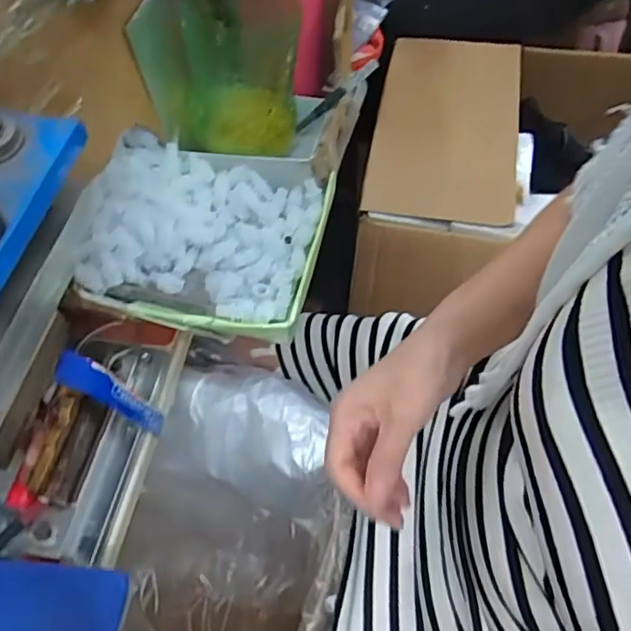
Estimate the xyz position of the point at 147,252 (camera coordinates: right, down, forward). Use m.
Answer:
(-0.155, -0.058, 0.529)

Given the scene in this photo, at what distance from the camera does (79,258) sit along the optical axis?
0.504 m

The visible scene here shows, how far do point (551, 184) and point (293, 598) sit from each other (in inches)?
36.61

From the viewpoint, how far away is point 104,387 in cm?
44.7

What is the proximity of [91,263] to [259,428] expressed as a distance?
22.4 centimetres

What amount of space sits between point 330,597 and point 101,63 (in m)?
0.486

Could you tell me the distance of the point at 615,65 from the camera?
1.138 metres

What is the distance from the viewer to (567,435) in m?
0.270

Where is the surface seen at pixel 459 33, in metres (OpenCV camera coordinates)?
(0.286, -0.562, 1.147)

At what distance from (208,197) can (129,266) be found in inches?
4.03

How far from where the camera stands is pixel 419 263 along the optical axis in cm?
94.9

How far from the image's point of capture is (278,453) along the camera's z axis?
57.5 centimetres

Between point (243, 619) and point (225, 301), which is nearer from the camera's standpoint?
point (225, 301)

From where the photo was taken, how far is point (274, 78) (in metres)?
0.588

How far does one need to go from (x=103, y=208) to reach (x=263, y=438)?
0.266 metres

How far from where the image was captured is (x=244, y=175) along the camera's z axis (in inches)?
21.99

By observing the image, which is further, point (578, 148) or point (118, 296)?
point (578, 148)

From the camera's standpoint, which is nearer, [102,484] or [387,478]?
[387,478]

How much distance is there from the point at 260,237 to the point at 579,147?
0.896 metres

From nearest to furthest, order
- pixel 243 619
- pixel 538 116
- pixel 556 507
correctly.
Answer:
pixel 556 507 < pixel 243 619 < pixel 538 116

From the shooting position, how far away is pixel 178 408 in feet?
2.063

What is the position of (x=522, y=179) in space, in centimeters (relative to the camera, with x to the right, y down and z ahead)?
(33.7, -22.1, 93.5)

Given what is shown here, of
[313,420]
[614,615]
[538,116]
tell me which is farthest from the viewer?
[538,116]
